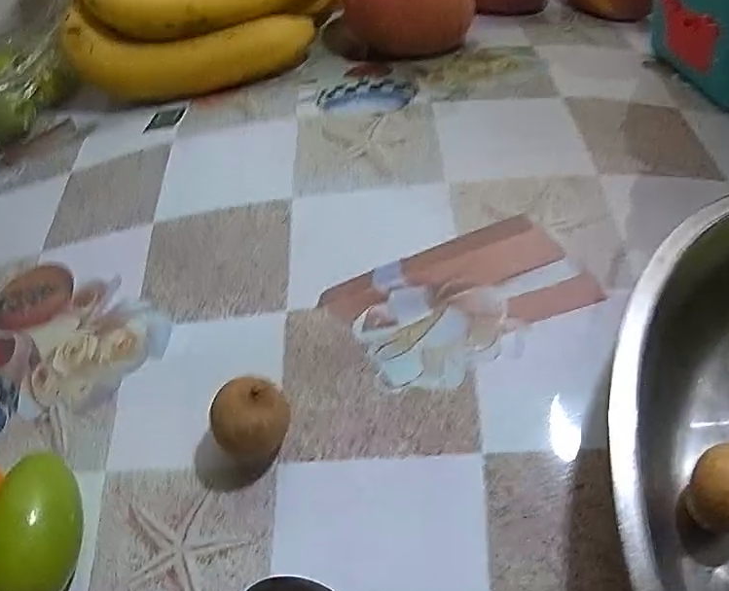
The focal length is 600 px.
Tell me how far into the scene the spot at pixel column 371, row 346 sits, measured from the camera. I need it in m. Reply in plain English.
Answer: The distance from the camera to the spot at pixel column 371, row 346 is 0.207 meters.
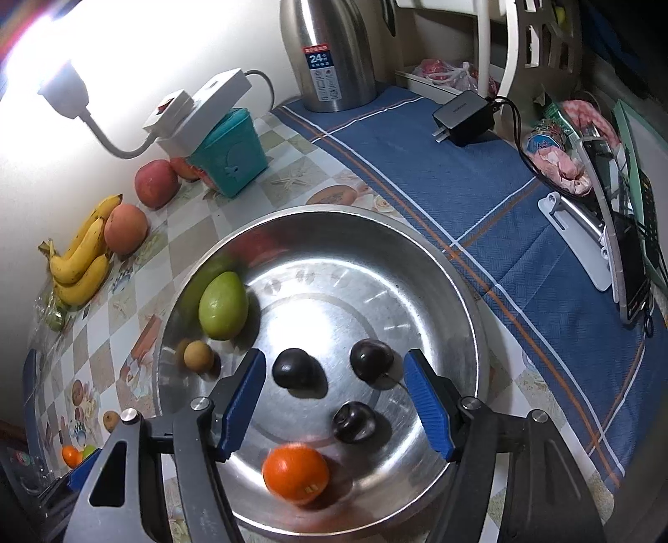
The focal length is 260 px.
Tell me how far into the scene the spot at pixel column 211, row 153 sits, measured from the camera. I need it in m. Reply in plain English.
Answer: The distance from the camera to the spot at pixel column 211, row 153 is 0.211 meters.
